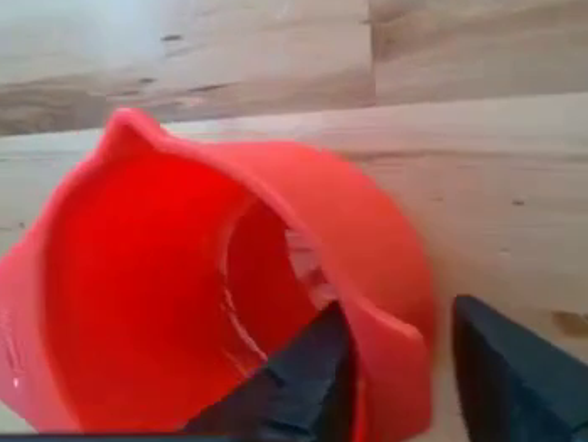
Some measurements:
Taking depth into account, the point at <309, 368> and the point at <364, 4> are 82 millimetres apart.
The point at <165, 424> sits 132 millimetres from the camera.
The point at <273, 64> has a depth from the camera of 134 millimetres.
From the look of it, the point at <364, 4> is 118 millimetres from the camera.
